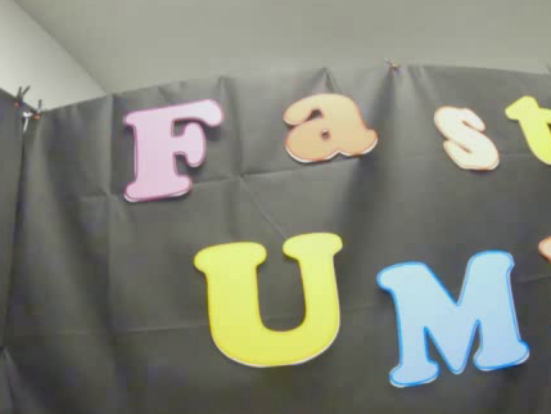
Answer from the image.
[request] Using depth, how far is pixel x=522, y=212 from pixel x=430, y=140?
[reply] Looks like 0.343 metres.
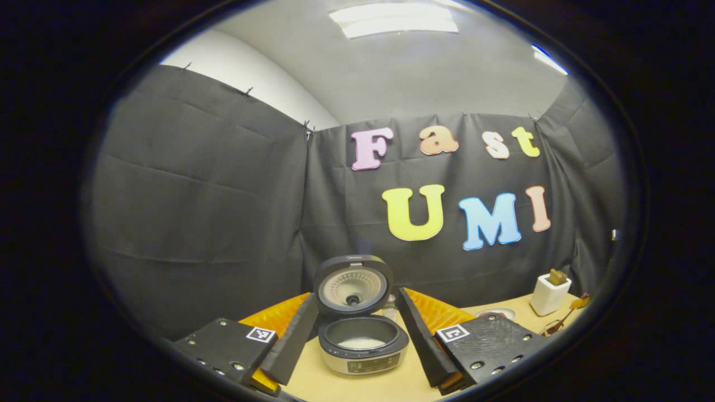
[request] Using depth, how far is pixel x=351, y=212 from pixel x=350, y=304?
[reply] Looks like 0.649 metres.
